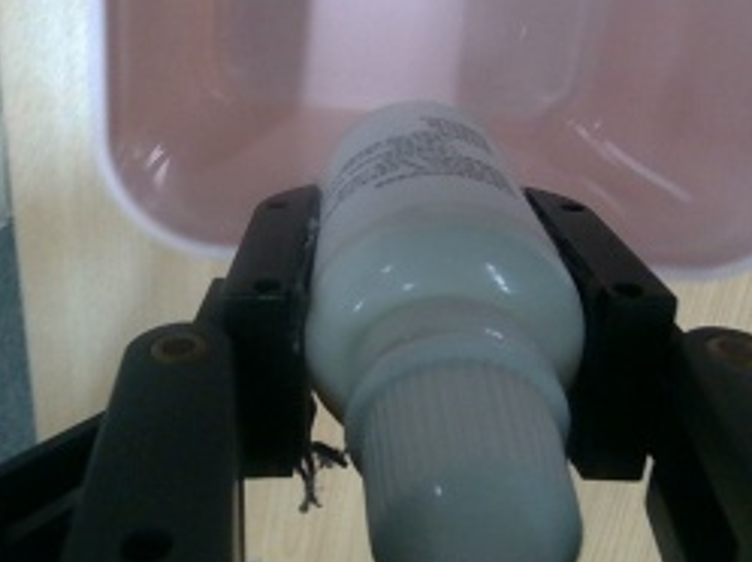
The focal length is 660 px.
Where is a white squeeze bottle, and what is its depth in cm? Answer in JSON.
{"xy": [445, 336], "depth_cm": 6.6}
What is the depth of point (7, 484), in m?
0.063
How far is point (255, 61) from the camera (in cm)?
24.8
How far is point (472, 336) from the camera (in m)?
0.066
